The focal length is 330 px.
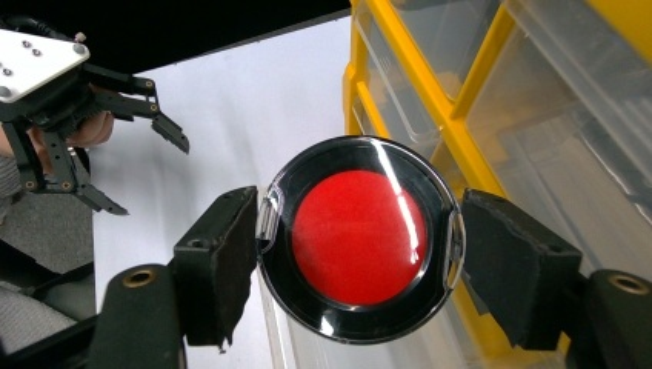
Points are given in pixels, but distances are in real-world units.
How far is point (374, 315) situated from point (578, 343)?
46mm

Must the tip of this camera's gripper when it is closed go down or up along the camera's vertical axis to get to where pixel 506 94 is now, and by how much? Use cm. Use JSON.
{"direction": "up", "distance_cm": 4.6}

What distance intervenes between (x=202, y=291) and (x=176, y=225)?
1.131 ft

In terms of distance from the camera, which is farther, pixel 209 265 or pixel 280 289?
pixel 280 289

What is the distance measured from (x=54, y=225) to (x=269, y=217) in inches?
51.59

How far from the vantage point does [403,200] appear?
0.318ft

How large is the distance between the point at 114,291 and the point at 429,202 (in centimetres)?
7.9

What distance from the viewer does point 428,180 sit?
9.7 centimetres

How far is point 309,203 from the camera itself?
99 millimetres

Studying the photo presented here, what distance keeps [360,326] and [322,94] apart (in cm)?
39.7

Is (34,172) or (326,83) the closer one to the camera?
(34,172)

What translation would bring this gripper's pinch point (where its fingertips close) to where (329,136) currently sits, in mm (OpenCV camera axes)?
(-3, -71, 313)

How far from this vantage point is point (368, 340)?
0.09 metres

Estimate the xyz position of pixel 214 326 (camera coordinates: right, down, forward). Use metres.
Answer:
(-0.023, 0.029, 0.069)

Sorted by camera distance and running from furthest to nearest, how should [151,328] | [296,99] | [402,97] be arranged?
1. [296,99]
2. [402,97]
3. [151,328]

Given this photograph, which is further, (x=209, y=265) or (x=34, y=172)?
(x=34, y=172)

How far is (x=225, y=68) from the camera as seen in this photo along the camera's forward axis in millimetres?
480

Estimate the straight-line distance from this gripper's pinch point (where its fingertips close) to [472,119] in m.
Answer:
0.09

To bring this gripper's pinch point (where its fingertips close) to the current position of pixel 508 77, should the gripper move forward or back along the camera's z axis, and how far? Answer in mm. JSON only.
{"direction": "forward", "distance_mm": 20}

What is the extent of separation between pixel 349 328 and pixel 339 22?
0.52 m

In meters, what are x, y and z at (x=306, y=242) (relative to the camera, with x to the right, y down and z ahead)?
(-0.005, 0.016, 0.097)

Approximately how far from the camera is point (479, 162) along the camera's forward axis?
0.16m

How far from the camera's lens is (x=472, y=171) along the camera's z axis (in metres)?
0.16

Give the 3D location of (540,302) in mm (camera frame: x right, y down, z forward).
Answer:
(45, 24, 68)

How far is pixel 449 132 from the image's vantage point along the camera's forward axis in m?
0.17

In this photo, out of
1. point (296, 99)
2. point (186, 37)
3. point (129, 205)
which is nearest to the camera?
point (129, 205)

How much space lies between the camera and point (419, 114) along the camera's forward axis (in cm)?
19.7
